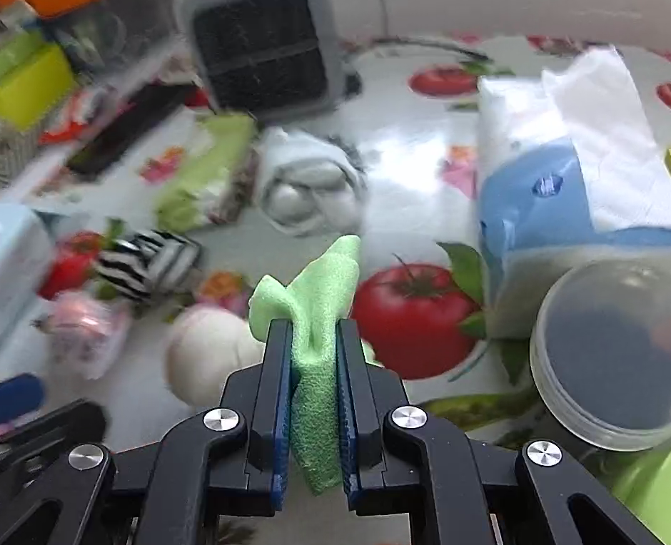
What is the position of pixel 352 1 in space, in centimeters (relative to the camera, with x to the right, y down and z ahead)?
(2.9, -38.0, 53.5)

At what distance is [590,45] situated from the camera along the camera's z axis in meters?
0.37

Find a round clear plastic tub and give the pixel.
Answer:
(625,357)

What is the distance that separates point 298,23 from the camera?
0.29 meters

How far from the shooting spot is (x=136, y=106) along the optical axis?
0.45 m

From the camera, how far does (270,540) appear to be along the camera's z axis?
15.1 centimetres

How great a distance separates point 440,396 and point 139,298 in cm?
16.7

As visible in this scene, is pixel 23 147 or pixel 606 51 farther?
pixel 23 147

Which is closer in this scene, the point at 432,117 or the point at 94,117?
the point at 432,117

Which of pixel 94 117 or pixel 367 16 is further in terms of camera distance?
pixel 367 16

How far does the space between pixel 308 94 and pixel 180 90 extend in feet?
0.66

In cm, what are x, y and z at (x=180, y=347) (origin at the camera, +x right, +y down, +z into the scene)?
(-5.9, 3.0, 16.1)

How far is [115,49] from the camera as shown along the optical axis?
0.55 meters

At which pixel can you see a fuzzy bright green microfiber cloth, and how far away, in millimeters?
[316, 307], 124 millimeters

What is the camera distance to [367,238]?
24.9cm

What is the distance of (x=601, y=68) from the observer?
185 millimetres

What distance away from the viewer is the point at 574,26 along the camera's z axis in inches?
17.76

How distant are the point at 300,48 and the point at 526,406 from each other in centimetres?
28.1

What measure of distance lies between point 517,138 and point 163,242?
19.9 cm
